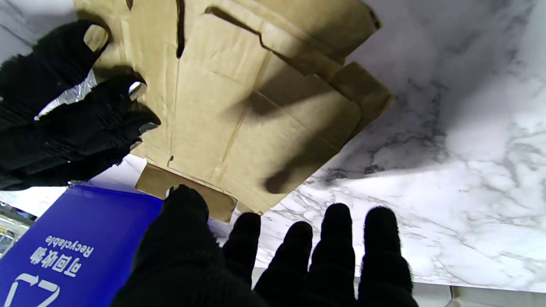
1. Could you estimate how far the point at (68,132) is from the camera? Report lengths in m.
0.132
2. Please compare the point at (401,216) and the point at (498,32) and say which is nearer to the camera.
point at (498,32)
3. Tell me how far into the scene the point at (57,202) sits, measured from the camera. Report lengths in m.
0.333
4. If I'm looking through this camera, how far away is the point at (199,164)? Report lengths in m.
0.182
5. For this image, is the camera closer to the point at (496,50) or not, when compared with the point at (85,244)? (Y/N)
Y
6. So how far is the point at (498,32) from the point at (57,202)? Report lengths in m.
0.475
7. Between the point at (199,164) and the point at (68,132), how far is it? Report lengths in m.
0.081
